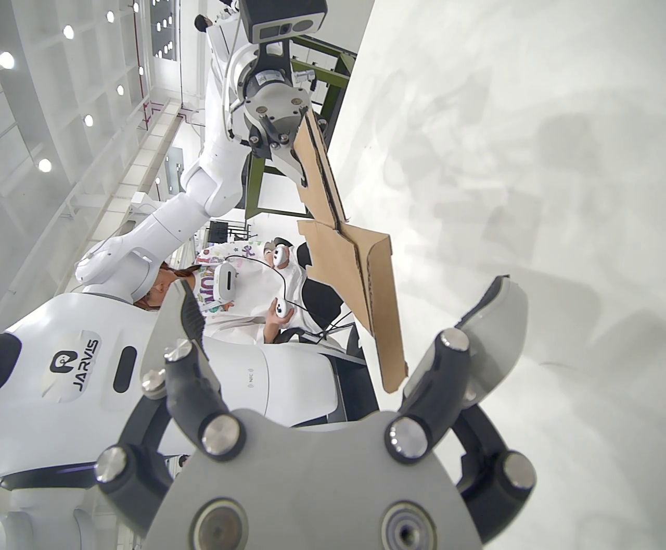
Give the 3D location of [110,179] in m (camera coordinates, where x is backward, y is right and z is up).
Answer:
(-5.408, -4.934, 1.840)

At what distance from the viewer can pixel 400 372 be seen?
12.2 cm

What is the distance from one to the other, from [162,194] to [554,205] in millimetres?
7321

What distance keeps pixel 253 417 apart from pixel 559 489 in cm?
26.8

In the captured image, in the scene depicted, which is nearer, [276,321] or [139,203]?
[276,321]

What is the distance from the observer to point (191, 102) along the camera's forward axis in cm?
638.6

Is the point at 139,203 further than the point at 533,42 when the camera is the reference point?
Yes

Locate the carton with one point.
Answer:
[359, 271]

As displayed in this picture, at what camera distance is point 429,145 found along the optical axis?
1.063 ft

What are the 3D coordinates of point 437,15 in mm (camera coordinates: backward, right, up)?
(-304, 146, 324)

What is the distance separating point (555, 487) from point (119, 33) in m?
8.59

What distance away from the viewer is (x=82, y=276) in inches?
18.29

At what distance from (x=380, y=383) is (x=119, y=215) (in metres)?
6.68

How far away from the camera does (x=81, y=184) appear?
185.00 inches

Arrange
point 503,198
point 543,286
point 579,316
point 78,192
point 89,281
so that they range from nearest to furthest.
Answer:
point 579,316
point 543,286
point 503,198
point 89,281
point 78,192

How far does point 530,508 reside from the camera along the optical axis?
0.605ft

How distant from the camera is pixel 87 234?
4773mm

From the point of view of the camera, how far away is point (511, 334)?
71mm
